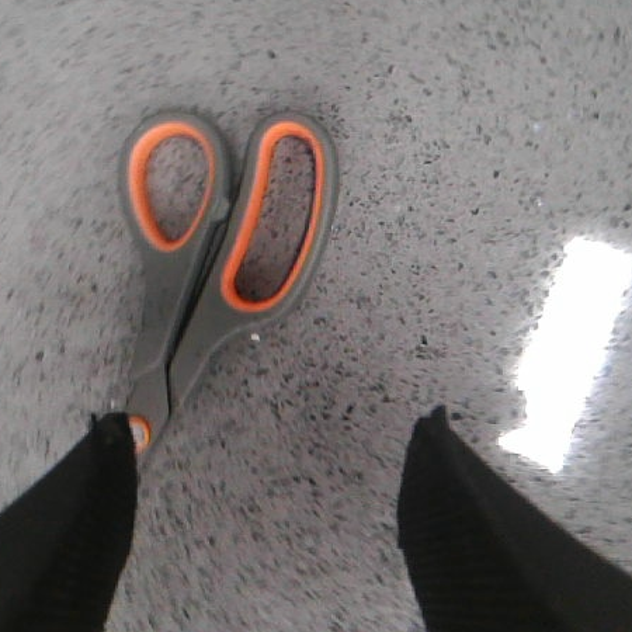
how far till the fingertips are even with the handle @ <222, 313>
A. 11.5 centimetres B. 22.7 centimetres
A
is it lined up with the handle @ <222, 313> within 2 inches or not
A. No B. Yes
B
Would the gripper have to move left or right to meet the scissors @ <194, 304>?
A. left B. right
A
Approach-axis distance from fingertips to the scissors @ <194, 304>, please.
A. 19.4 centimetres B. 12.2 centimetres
B
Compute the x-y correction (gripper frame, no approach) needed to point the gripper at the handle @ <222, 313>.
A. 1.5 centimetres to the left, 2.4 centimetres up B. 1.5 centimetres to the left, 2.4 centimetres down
B
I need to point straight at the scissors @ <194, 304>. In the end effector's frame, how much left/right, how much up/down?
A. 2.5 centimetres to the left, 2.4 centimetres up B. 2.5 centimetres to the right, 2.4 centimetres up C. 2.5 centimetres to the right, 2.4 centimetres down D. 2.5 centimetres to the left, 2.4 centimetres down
D
